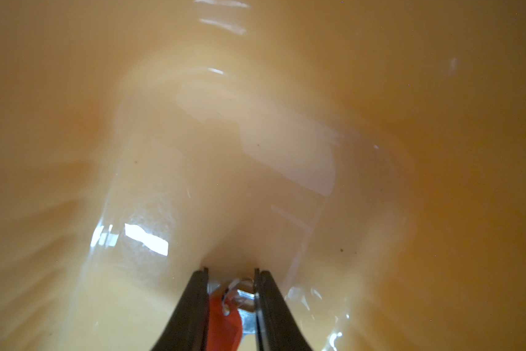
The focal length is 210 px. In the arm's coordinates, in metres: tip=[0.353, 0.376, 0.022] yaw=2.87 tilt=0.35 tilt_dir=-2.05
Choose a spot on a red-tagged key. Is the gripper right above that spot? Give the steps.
Red-tagged key: pixel (226, 320)
Spot straight below the gripper: (236, 275)
Gap right in the picture ≈ -0.005 m
Gap up in the picture ≈ -0.015 m
Picture right, in the arm's axes = (cos(yaw), sin(yaw)) = (cos(2.87), sin(2.87)) = (-0.963, 0.268)
Picture up, in the arm's axes = (-sin(yaw), cos(yaw)) = (-0.268, -0.963)
Move = gap right × picture right + gap up × picture up = -0.005 × (-0.963, 0.268) + (-0.015) × (-0.268, -0.963) = (0.009, 0.013) m
New position = tip + move = (0.353, 0.376) + (0.009, 0.013) = (0.362, 0.389) m
Distance to move = √(0.009² + 0.013²) = 0.016 m
Lined up (within 0.02 m)? 0.016 < 0.02, so yes
